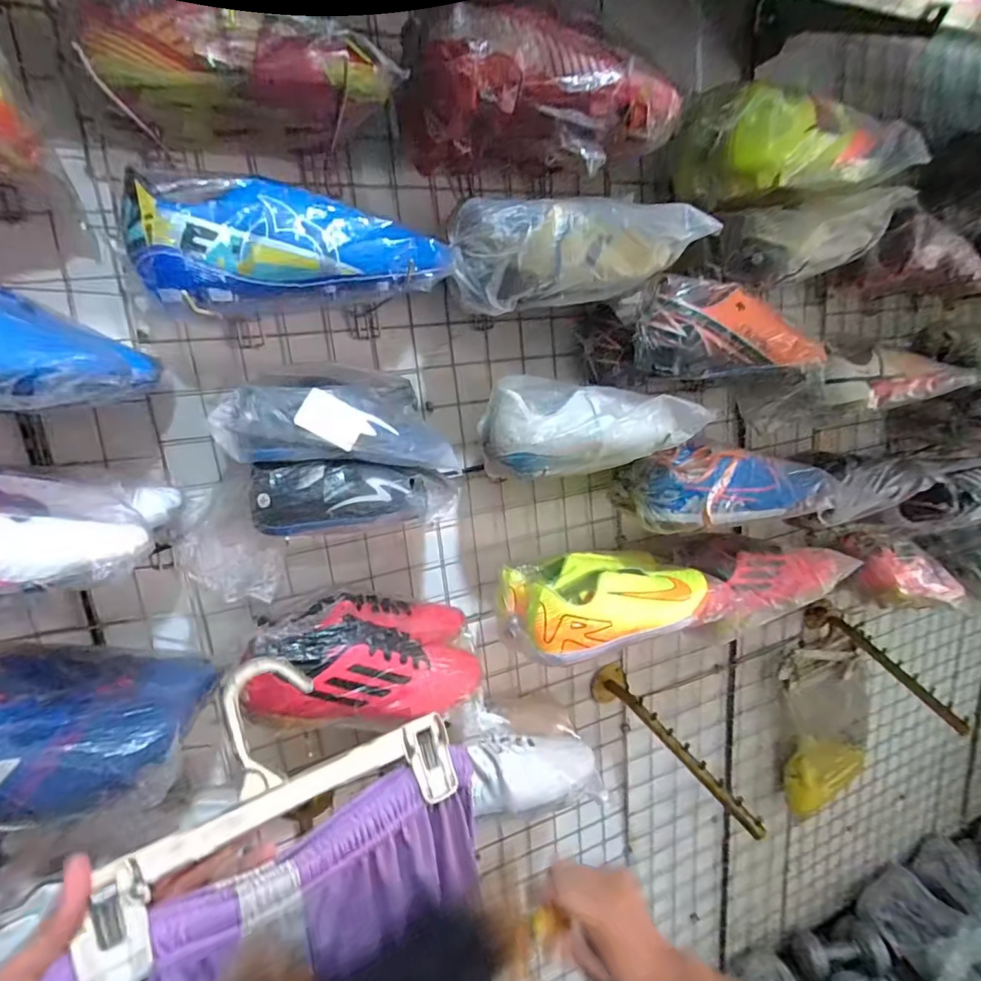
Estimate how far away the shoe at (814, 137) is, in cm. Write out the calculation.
Edges: (669, 173), (922, 135)
Actual size parallel to the image plane ≈ 30.7 cm
Size in the image = √((922 − 669)² + (173 − 135)²) = 256 px
Focal length ≈ 520 px
Depth = focal length × actual size ÷ size in the image = 520 × 30.7 ÷ 256 = 62.4 cm
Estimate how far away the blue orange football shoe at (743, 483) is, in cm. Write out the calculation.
Edges: (630, 488), (832, 488)
Actual size parallel to the image plane ≈ 26.7 cm
Size in the image = 832 − 630 = 202 px
Depth = focal length × actual size ÷ size in the image = 520 × 26.7 ÷ 202 = 68.7 cm
